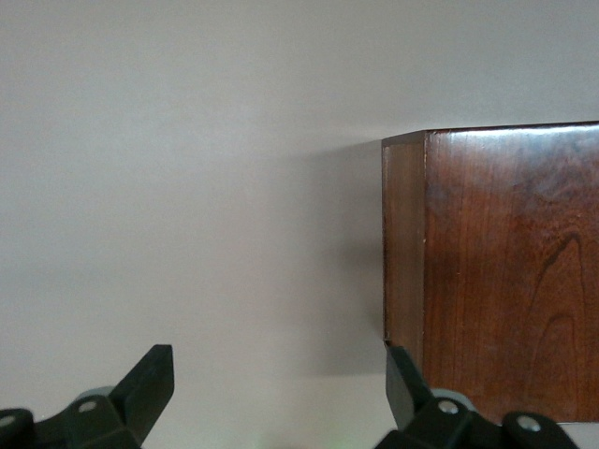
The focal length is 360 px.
Along the viewing direction, how far away is pixel (x=5, y=249)?
A: 1274 millimetres B: 606 millimetres C: 2678 millimetres
Answer:
B
For pixel (x=231, y=414) and pixel (x=460, y=28), whose distance to the camera is larger?
A: pixel (x=231, y=414) B: pixel (x=460, y=28)
Answer:
A
For my depth test, please say which of pixel (x=42, y=402) and pixel (x=556, y=17) is the farther object.
A: pixel (x=42, y=402) B: pixel (x=556, y=17)
Answer:
A
What's the distance from my viewpoint to pixel (x=143, y=43)?
A: 339 millimetres B: 874 millimetres C: 211 millimetres D: 544 millimetres
Answer:
D
What is the true 3D distance from pixel (x=42, y=402) to pixel (x=460, y=28)?
A: 951 millimetres B: 1777 millimetres C: 273 millimetres D: 509 millimetres
Answer:
A
distance from camera to pixel (x=224, y=414)?
A: 661 millimetres B: 367 millimetres
Answer:
A
